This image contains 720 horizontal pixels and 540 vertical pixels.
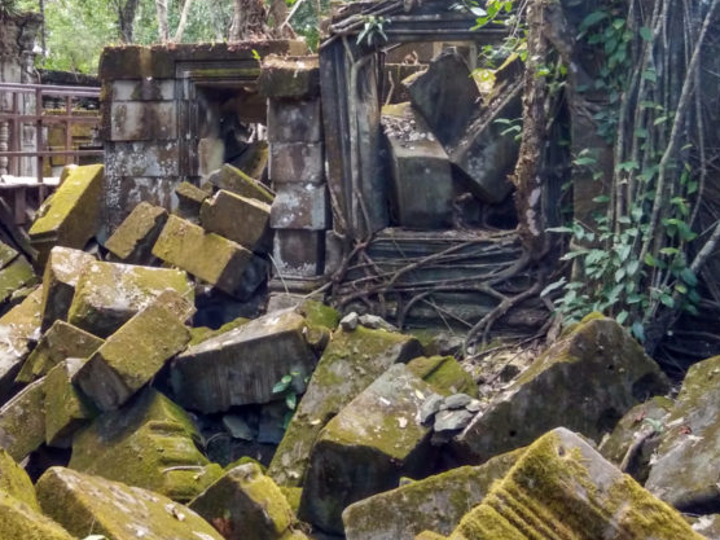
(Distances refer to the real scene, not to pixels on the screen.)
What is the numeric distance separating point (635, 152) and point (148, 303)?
3.32m

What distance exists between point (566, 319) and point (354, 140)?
2.21 meters

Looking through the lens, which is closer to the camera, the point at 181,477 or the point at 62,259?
the point at 181,477

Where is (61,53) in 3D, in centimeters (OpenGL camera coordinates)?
(-847, 613, -2481)

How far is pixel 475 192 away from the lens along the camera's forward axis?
23.1 feet

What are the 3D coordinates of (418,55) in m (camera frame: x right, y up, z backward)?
(0.64, 2.34, -9.82)

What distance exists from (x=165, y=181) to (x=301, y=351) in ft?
9.82

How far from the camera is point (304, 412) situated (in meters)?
5.58

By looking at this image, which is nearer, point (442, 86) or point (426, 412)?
point (426, 412)

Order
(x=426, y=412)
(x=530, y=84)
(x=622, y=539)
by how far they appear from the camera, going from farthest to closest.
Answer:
1. (x=530, y=84)
2. (x=426, y=412)
3. (x=622, y=539)

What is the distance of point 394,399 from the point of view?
5.14m

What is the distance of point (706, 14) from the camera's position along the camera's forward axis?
519 cm

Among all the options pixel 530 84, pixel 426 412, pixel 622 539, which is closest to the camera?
pixel 622 539

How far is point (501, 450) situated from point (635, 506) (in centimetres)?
252

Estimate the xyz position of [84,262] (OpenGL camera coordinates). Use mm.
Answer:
(-2147, 58, -6964)

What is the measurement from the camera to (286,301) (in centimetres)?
707

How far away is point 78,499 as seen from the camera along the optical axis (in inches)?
102

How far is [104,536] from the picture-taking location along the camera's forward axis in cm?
241

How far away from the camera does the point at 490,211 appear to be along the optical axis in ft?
23.3

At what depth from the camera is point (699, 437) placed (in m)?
3.89

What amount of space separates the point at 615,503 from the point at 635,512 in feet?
0.15

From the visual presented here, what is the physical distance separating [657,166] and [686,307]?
806 millimetres

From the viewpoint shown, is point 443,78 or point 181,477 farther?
point 443,78
